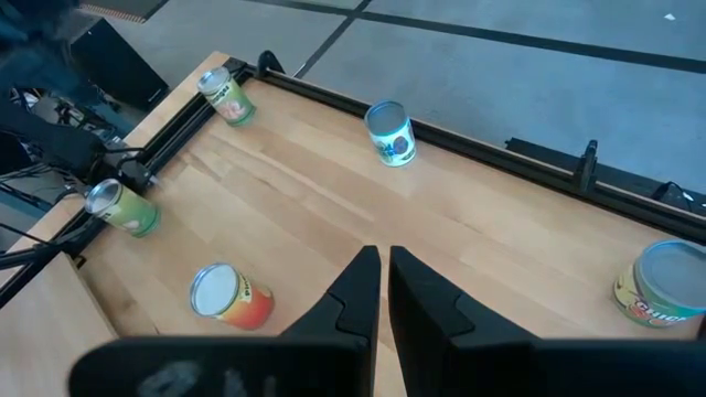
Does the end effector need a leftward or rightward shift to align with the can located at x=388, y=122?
right

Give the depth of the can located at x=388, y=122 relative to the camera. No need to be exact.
52 cm

